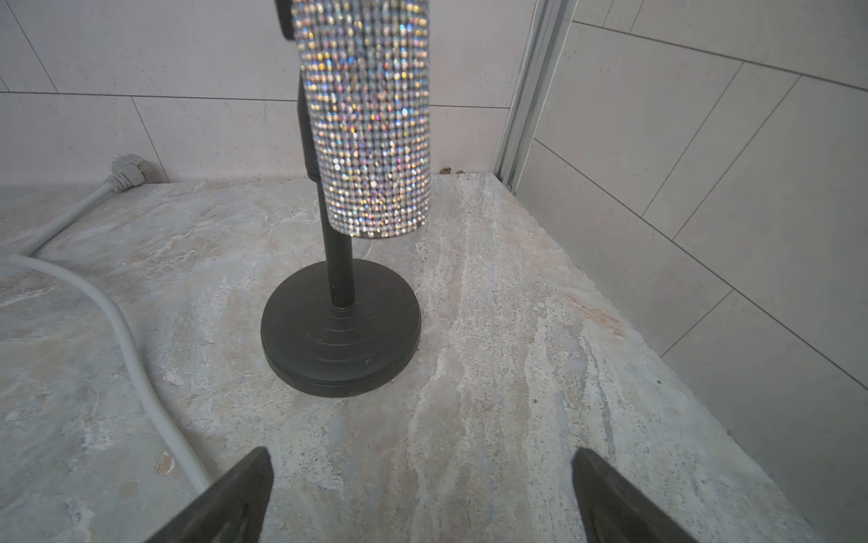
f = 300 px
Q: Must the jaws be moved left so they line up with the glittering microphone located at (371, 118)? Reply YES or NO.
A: YES.
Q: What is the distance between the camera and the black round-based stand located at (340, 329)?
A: 20.3 cm.
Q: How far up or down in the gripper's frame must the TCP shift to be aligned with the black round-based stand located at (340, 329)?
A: Down 2.8 cm.
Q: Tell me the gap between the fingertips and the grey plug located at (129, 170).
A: 42.5 cm.
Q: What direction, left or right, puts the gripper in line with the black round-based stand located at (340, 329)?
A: Left.
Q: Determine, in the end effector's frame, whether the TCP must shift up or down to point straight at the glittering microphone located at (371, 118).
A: Up.
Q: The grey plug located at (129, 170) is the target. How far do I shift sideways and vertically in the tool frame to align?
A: Left 31.7 cm, then up 4.5 cm.
